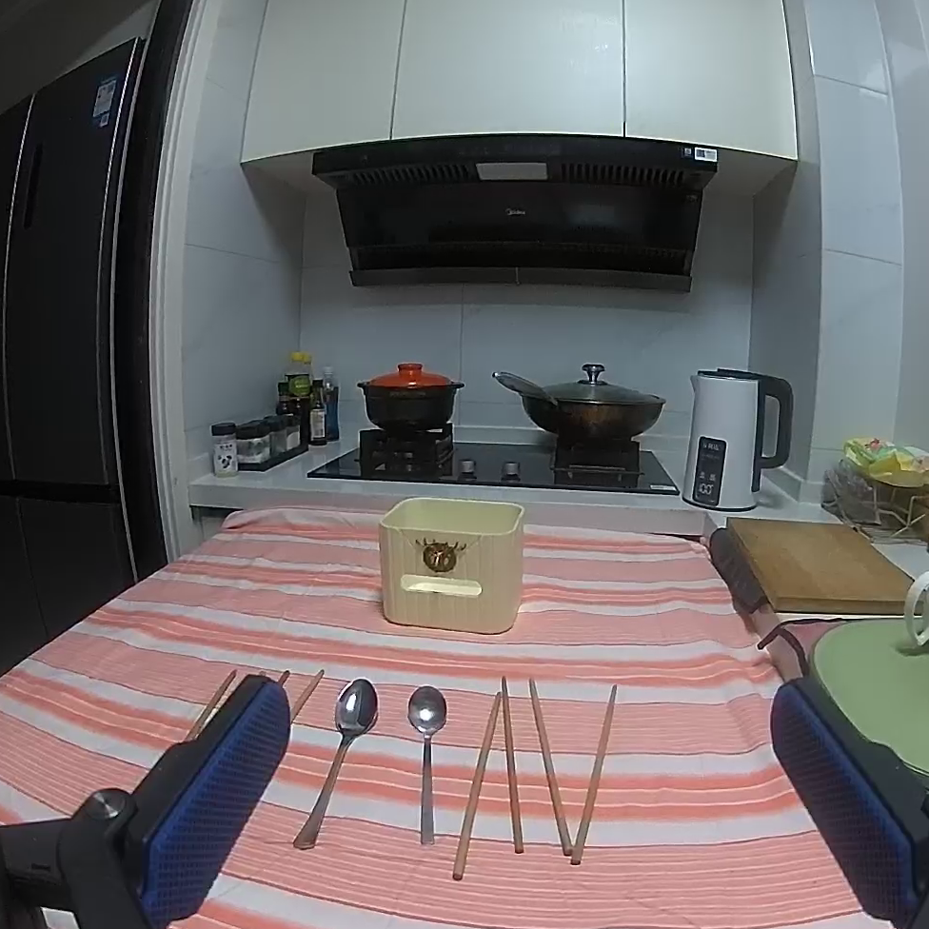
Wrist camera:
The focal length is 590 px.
The distance between the lens and the wok @ (587, 411) is 117 cm.
The pale wooden box is roughly 17 cm across.
Of the white kettle @ (725, 459) and the pale wooden box, the one in front from the camera's view is the pale wooden box.
